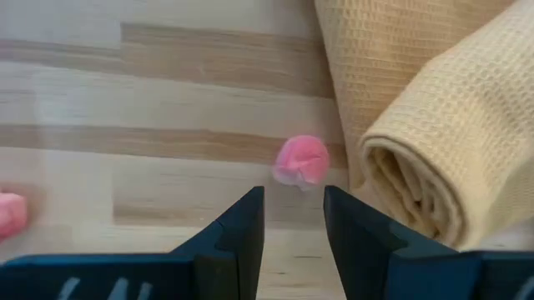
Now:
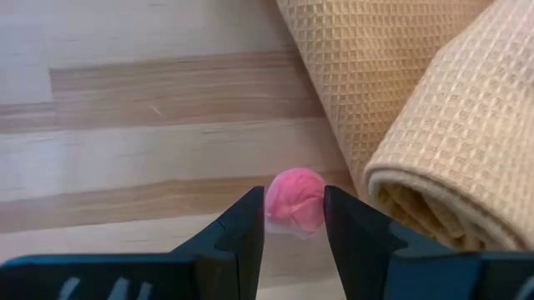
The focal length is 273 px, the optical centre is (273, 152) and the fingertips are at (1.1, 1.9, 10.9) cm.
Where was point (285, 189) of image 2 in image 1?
[295, 149]
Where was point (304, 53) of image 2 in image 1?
[329, 46]
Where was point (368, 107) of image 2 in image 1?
[369, 95]
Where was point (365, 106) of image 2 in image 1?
[367, 94]
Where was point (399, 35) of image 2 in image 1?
[403, 44]
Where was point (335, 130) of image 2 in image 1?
[340, 110]
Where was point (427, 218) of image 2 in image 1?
[398, 180]
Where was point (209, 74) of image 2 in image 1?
[248, 48]
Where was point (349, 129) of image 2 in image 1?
[351, 111]
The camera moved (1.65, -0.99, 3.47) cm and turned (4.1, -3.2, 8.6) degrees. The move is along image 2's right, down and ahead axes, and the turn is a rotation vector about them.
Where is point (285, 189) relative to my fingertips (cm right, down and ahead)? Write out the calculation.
Match in image 1: (295, 149)
Lens distortion: small
With the camera's turn undone = (295, 149) rotated by (-4.1, 3.2, -8.6) degrees = (311, 164)
Parallax in x = 311 − 285 = 26 px
Pixels from centre = 311 − 273 = 38 px
Depth = (focal length × move right − pixels from centre × move ahead) / parallax = (273 × 1.65 − 38 × 3.47) / 26 = (450.45 − 131.86) / 26 = 318.59 / 26 = 12.3 cm
Right of the camera = (x − centre x) × depth / focal length = (285 − 273) × 12.3 / 273 = 0.5 cm
Down from the camera = (y − centre y) × depth / focal length = (189 − 152) × 12.3 / 273 = 1.7 cm
Offset = (right, down, depth) − fingertips = (0.5, 1.7, 12.3) − (1.1, 1.9, 10.9) = (-0.6, -0.2, 1.4) cm
Between the fingers? maybe
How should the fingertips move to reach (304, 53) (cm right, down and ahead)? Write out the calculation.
Match in image 1: (329, 46)
Lens distortion: small
With the camera's turn undone = (329, 46) rotated by (-4.1, 3.2, -8.6) degrees = (328, 59)
Parallax in x = 328 − 304 = 24 px
Pixels from centre = 328 − 273 = 55 px
Depth = (focal length × move right − pixels from centre × move ahead) / parallax = (273 × 1.65 − 55 × 3.47) / 24 = (450.45 − 190.85) / 24 = 259.6 / 24 = 10.8 cm
Right of the camera = (x − centre x) × depth / focal length = (304 − 273) × 10.8 / 273 = 1.2 cm
Down from the camera = (y − centre y) × depth / focal length = (53 − 152) × 10.8 / 273 = -3.9 cm
Offset = (right, down, depth) − fingertips = (1.2, -3.9, 10.8) − (1.1, 1.9, 10.9) = (0.1, -5.8, -0.1) cm
Between the fingers? no
